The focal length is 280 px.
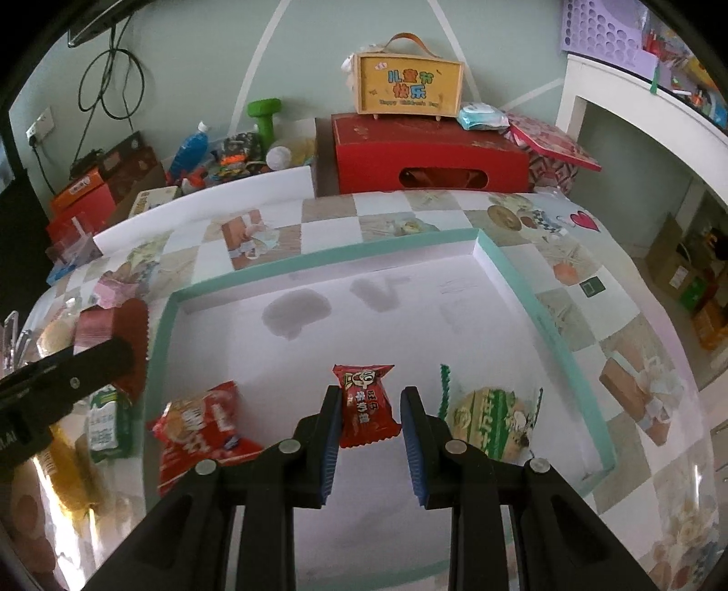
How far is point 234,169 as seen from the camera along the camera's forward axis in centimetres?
44.3

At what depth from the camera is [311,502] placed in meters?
0.062

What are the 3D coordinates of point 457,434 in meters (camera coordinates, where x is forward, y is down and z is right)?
(0.142, 0.064, 0.050)

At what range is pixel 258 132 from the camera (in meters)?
0.461

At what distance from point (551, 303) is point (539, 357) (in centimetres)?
6.6

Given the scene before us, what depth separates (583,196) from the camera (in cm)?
69.4

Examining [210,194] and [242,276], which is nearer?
[242,276]

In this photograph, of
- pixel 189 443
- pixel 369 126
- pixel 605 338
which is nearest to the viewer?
pixel 189 443

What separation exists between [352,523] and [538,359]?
0.176m

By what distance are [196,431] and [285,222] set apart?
23.8 centimetres

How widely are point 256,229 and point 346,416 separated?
0.252 meters

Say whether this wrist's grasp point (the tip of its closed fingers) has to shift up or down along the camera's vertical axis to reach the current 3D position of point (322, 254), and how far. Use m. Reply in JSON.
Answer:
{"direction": "up", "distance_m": 0.091}

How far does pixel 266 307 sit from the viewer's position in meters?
0.227

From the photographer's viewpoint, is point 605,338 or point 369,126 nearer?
point 605,338

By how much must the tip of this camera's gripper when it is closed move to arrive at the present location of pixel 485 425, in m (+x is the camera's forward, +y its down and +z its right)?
(0.013, 0.023, 0.065)

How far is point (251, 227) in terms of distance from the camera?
286 mm

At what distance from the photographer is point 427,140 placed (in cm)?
36.4

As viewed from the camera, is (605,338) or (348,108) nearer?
(605,338)

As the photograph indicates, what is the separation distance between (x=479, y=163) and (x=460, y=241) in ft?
0.802

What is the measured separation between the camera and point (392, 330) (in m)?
0.210

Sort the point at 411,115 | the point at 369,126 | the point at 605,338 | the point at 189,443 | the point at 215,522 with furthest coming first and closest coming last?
the point at 411,115, the point at 369,126, the point at 605,338, the point at 189,443, the point at 215,522

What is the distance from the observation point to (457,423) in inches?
5.73

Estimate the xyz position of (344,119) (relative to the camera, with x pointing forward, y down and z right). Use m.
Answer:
(0.447, -0.396, -0.048)

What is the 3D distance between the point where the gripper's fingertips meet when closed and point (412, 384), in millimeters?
62

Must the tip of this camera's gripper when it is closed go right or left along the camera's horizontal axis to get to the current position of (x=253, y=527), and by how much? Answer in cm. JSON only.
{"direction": "left", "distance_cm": 2.6}

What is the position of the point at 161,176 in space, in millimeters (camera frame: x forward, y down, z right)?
(484, -360, -515)

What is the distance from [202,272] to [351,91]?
1.654 feet
